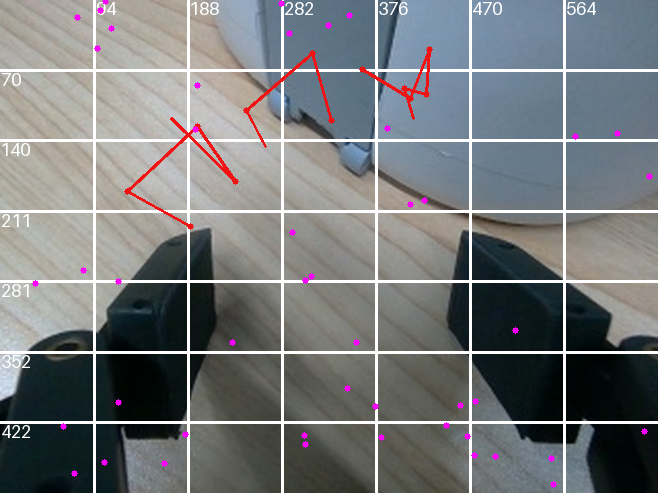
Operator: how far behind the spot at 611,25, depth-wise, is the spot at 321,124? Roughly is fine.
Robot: 5 cm
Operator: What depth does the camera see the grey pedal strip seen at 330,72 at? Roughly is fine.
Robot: 11 cm
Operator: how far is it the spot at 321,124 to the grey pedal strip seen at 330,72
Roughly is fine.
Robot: 2 cm
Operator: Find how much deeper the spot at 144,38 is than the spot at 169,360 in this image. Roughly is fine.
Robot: 9 cm
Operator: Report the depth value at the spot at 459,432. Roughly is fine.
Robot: 10 cm
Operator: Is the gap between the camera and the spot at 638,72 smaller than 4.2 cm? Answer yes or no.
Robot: no
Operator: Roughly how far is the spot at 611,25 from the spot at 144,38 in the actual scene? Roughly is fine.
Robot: 14 cm
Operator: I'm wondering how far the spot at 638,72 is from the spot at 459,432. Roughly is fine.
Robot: 8 cm
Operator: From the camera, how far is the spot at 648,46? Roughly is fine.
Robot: 7 cm
